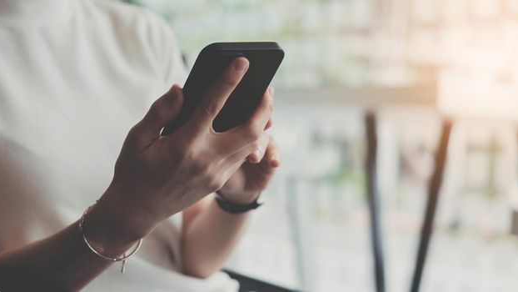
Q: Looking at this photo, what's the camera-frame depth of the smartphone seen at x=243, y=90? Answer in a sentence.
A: Relative to the camera, the smartphone seen at x=243, y=90 sits at a depth of 76 cm.
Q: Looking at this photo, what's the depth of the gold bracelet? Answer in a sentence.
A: Relative to the camera, the gold bracelet sits at a depth of 76 cm.
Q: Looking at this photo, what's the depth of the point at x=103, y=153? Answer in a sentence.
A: Relative to the camera, the point at x=103, y=153 sits at a depth of 88 cm.
